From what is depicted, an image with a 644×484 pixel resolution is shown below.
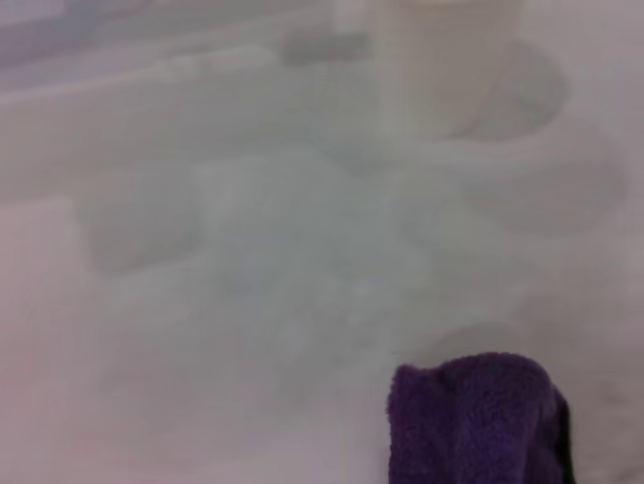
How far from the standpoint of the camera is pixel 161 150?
39.0cm

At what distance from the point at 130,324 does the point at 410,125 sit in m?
0.206

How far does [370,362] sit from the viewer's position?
330 mm

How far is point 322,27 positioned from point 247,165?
0.116 meters

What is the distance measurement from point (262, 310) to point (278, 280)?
20 millimetres

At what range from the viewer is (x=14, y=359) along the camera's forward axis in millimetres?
341

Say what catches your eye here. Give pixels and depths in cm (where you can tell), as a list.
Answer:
- table (252, 303): 34.7 cm
- rag (473, 417)

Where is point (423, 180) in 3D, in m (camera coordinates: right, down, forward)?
(0.062, -0.038, 0.372)

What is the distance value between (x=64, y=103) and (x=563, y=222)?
12.78 inches

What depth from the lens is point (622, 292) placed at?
337 millimetres

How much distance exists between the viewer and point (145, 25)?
43.1 cm

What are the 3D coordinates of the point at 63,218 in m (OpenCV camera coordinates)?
(-0.156, -0.014, 0.373)

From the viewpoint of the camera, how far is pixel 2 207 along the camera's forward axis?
0.380 m

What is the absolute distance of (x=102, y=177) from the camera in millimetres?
383

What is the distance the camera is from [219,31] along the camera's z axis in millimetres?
425
